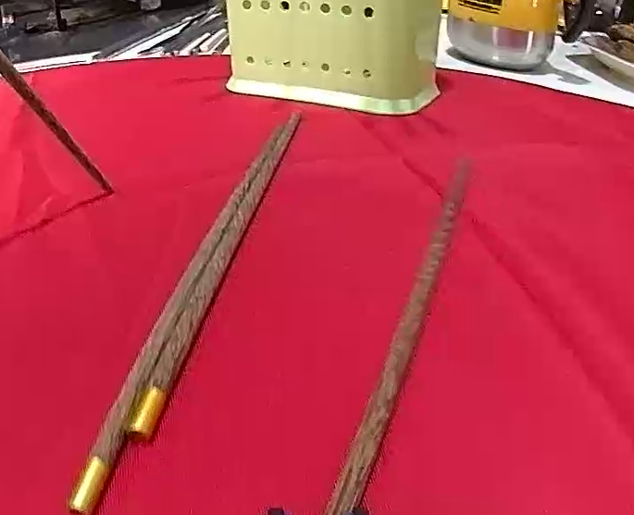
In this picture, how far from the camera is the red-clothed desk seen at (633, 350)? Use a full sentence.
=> From where the picture was taken, the red-clothed desk seen at (633, 350) is about 178 millimetres away.
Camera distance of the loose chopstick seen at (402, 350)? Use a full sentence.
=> The estimated depth of the loose chopstick seen at (402, 350) from the camera is 175 millimetres.
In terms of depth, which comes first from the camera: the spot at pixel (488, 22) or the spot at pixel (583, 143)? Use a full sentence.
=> Weighing the spot at pixel (488, 22) against the spot at pixel (583, 143) for camera distance, the nearer is the spot at pixel (583, 143).
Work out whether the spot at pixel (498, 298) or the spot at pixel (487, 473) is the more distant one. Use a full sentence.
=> From the camera's viewpoint, the farther of the spot at pixel (498, 298) and the spot at pixel (487, 473) is the spot at pixel (498, 298).
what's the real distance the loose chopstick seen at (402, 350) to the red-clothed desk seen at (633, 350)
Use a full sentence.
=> distance from the loose chopstick seen at (402, 350) to the red-clothed desk seen at (633, 350) is roughly 85 millimetres
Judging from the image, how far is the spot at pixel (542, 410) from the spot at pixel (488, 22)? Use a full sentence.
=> The spot at pixel (542, 410) and the spot at pixel (488, 22) sit about 417 millimetres from each other.
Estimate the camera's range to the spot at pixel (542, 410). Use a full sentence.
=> From the look of it, the spot at pixel (542, 410) is 156 millimetres from the camera.
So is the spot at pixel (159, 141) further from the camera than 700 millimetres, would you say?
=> no
